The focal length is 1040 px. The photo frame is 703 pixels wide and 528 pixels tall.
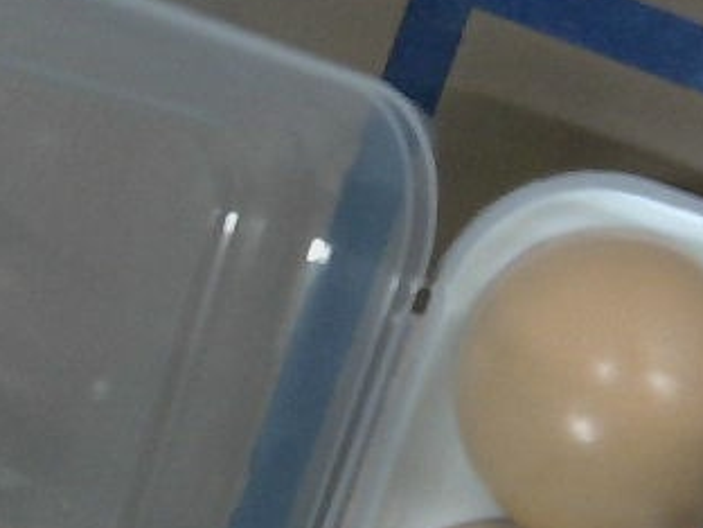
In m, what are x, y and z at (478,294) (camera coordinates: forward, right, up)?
(0.146, 0.018, -0.004)

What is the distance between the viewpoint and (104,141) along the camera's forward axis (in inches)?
6.94

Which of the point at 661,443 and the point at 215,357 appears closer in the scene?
the point at 661,443

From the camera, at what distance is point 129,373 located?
181mm

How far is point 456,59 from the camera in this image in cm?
17.3

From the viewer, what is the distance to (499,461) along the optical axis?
0.134 meters

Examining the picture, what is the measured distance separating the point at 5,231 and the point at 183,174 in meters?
0.032

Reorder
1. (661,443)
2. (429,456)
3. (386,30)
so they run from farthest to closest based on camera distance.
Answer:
(386,30) > (429,456) > (661,443)

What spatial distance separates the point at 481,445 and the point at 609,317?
0.024 m

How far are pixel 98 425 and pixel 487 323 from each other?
0.079m

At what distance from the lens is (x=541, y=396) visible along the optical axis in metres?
0.129

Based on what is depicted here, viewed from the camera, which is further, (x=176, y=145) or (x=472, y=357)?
(x=176, y=145)

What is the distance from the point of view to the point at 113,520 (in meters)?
0.185

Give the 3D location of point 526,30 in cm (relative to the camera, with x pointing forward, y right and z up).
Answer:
(17.2, 2.8, 3.8)

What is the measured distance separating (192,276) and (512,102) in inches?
2.39

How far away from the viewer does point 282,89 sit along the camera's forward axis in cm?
17.4

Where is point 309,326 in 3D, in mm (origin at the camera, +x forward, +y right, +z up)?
(178, -7, -11)

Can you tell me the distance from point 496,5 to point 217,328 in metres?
0.070

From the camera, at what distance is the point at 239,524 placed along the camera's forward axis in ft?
0.599

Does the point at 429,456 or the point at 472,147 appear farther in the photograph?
the point at 472,147

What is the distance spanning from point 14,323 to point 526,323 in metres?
0.093

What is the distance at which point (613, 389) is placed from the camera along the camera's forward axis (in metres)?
0.125

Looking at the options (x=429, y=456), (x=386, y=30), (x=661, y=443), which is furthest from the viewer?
(x=386, y=30)
